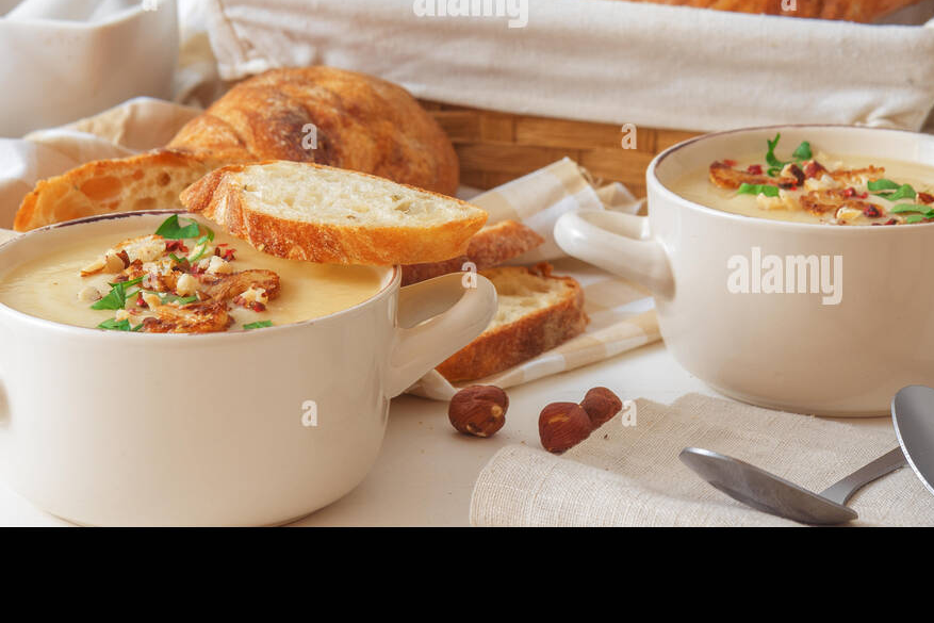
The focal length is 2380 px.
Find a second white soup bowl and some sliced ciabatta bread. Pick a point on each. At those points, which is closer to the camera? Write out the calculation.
Second white soup bowl: at (884, 276), depth ≈ 69.4 cm
Sliced ciabatta bread: at (259, 137), depth ≈ 81.2 cm
Comparison: 69.4 < 81.2
Closer: second white soup bowl
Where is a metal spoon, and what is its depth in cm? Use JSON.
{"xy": [844, 489], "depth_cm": 66.1}
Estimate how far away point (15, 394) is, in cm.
65.0
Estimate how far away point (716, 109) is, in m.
0.851
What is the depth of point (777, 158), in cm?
76.4
